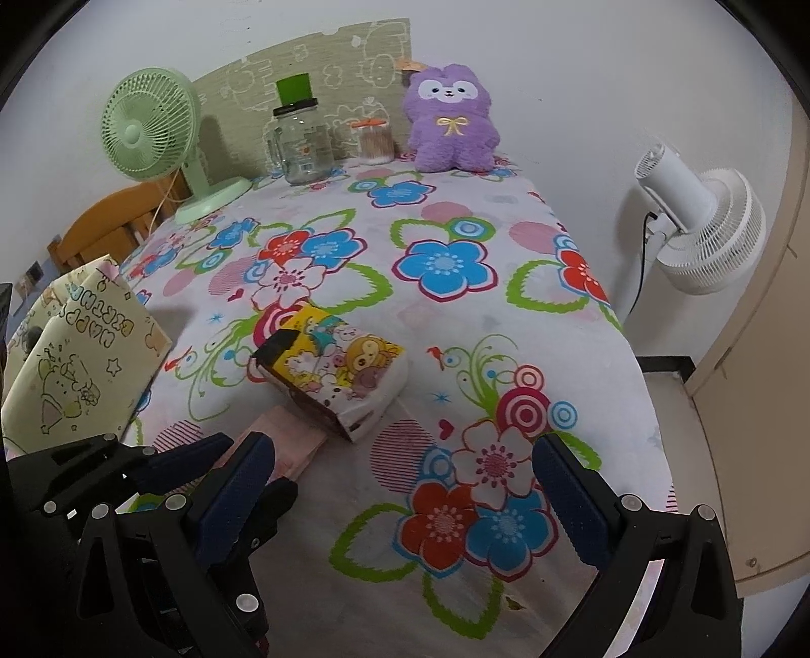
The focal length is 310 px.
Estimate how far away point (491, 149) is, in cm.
38.7
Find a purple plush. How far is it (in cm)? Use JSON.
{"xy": [445, 104], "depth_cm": 34.7}
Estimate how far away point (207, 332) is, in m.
0.21
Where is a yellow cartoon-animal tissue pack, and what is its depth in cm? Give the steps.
Position in the image: (338, 371)
Opposite edges: (301, 407), (359, 328)
Size in the image = √((359 - 301)² + (407 - 328)²) = 98 px
Actual size ≈ 5.0 cm
Distance = focal length · actual size / size in the image = 310 · 5.0 / 98 = 15.8 cm
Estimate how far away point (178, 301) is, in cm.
25.5
